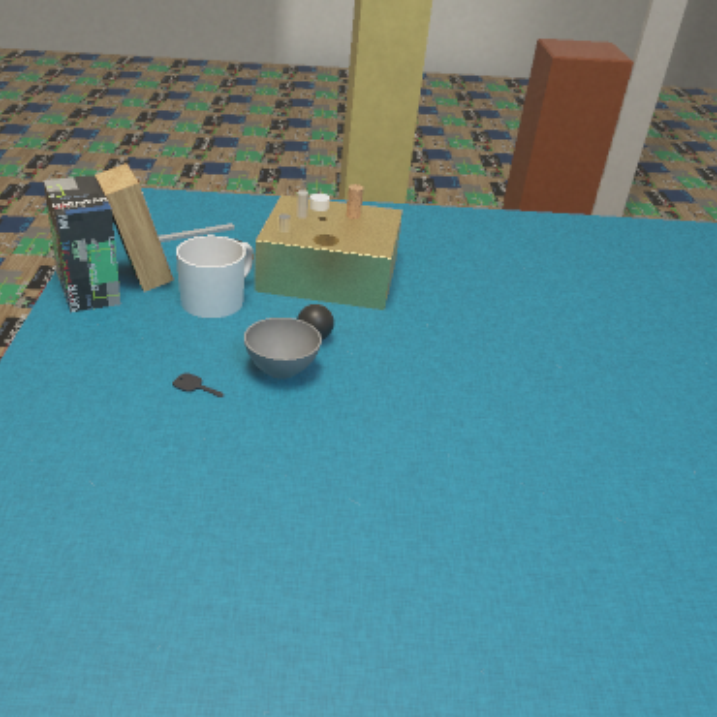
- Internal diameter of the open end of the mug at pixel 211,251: 7.7 cm
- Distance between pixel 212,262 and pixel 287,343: 17.6 cm
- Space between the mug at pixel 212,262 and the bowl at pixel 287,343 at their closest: 8.2 cm
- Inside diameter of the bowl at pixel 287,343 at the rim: 7.8 cm
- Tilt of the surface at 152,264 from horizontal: 90 deg
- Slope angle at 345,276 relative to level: 90 deg
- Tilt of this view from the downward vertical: 56 deg
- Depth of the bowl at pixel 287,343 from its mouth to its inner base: 3.8 cm
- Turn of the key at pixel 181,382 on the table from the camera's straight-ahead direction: 69 deg
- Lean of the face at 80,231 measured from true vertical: 0 deg
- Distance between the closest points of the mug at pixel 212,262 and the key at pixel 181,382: 11.7 cm
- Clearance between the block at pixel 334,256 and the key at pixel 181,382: 19.4 cm
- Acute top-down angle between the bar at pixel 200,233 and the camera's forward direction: 56 deg
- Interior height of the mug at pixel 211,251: 6.7 cm
